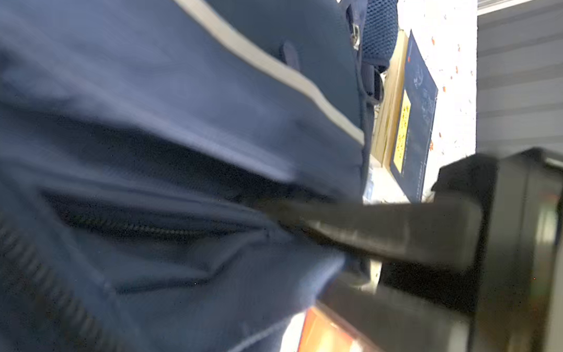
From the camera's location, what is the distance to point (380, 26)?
314 millimetres

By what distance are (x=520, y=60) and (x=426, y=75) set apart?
1.177 feet

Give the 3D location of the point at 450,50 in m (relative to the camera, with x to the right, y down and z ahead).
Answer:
(0.271, -0.197, 0.632)

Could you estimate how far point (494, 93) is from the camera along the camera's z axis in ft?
2.565

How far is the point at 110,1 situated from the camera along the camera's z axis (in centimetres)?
7.5

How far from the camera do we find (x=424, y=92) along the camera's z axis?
0.512 meters

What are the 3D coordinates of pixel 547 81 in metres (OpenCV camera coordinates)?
(0.472, -0.164, 0.730)

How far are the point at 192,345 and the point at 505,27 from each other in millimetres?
896

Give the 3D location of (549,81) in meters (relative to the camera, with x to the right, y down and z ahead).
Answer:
(0.476, -0.165, 0.729)

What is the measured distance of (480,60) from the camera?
804mm

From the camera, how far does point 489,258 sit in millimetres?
113

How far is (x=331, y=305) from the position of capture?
0.125 m

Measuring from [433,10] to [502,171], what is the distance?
53.8cm

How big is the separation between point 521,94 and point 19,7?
0.860 metres

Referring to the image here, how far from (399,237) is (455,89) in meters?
0.602

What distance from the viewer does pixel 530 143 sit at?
73.5cm

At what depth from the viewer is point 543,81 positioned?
0.733 m
